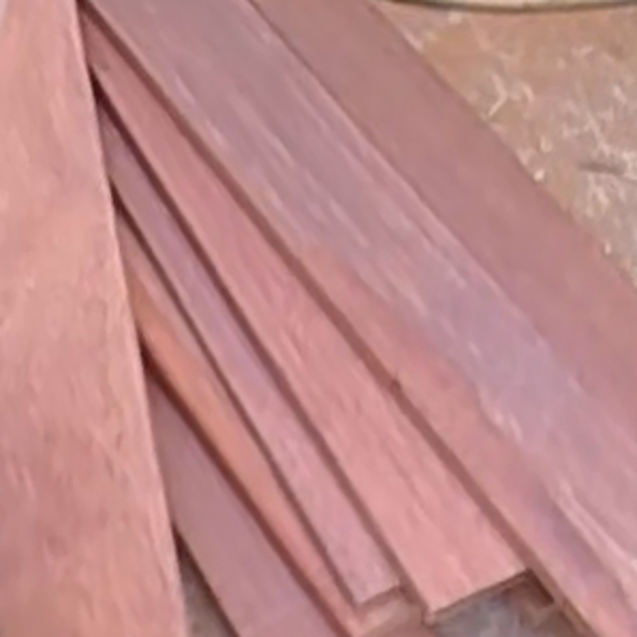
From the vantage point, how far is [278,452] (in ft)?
1.758

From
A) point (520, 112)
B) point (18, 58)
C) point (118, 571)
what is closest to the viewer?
point (118, 571)

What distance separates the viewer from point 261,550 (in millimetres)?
530

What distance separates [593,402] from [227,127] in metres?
0.207

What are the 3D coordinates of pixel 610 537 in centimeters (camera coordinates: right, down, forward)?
(10.9, 8.2, 49.0)

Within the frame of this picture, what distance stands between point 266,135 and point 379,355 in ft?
0.411

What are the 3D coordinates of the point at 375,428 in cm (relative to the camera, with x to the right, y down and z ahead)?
(2.2, 4.3, 52.3)

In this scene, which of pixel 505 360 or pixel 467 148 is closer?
pixel 505 360

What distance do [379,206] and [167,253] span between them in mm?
97

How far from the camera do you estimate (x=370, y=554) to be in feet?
1.645

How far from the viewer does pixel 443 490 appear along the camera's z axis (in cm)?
50.7

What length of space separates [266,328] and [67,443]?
0.096m

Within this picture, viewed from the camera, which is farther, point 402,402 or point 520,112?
point 520,112

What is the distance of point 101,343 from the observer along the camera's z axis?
0.539 metres

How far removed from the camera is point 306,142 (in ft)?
1.962

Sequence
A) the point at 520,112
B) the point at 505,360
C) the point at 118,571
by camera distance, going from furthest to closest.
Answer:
1. the point at 520,112
2. the point at 505,360
3. the point at 118,571

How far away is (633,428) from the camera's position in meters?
0.521

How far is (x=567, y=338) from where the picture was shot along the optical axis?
1.799ft

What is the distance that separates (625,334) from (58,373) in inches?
9.30

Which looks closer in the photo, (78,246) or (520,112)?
(78,246)

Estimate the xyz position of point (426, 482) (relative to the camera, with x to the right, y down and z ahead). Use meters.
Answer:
(0.041, 0.063, 0.509)

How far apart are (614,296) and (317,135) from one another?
0.150m

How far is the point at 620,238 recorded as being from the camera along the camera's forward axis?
0.635 m
